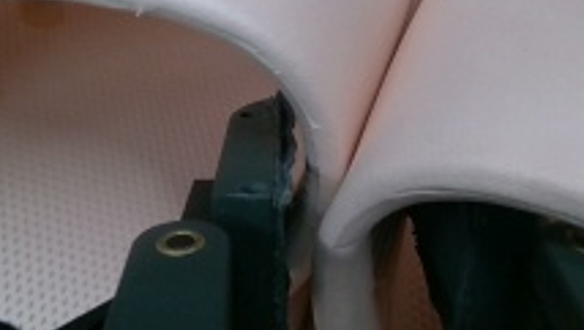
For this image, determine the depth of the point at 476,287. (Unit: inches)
2.9 inches
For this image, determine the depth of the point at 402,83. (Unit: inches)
3.4 inches
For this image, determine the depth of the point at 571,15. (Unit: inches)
3.3 inches
